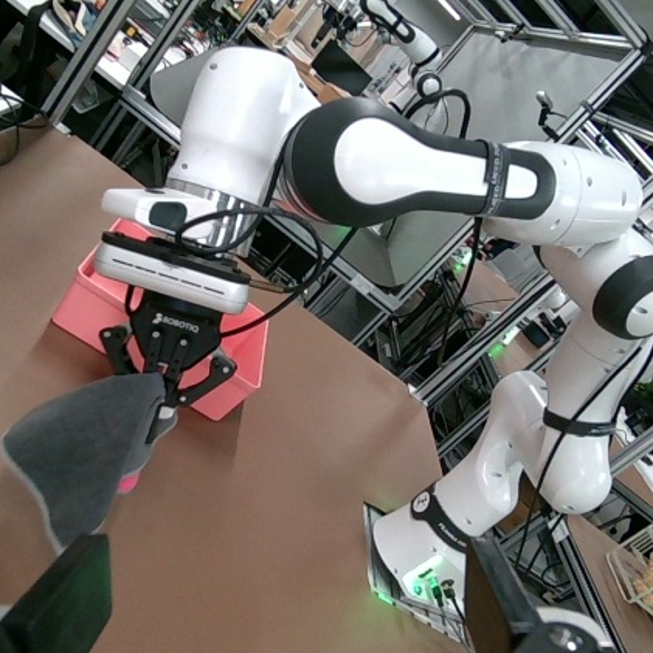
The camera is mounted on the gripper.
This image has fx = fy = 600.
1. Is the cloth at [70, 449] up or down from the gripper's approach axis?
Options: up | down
down
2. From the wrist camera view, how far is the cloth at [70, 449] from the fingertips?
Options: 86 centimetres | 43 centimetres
43 centimetres
